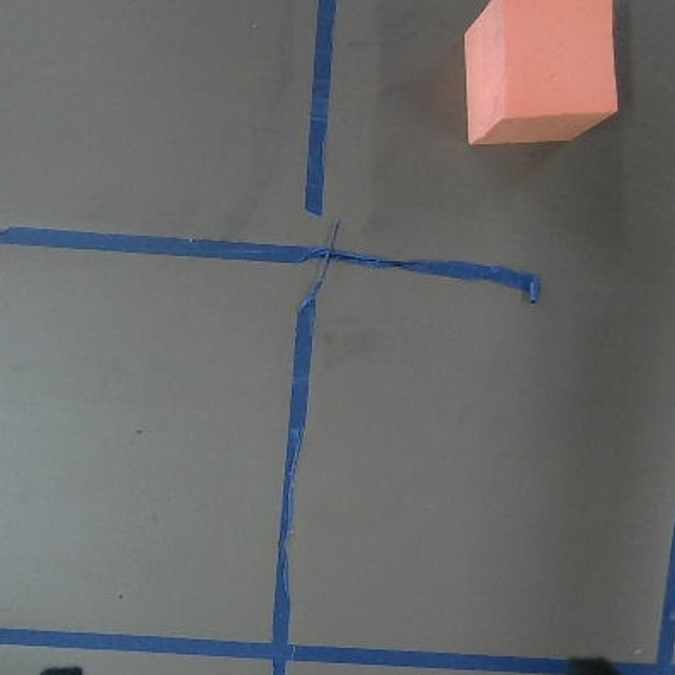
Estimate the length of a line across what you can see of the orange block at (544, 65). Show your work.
True size ~ 7.9 cm
Edge pixels: (464, 68), (613, 63)
Size in the image = sqrt((613 - 464)**2 + (68 - 63)**2) = 149 px
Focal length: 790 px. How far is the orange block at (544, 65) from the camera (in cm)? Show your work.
Distance = focal length * true size / size in the image = 790 * 7.9 / 149 = 41.9 cm
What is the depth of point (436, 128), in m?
0.45
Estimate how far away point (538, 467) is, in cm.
47.2
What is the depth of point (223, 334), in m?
0.46
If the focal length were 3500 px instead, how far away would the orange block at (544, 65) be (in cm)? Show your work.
Distance = focal length * true size / size in the image = 3500 * 7.9 / 149 = 185.6 cm
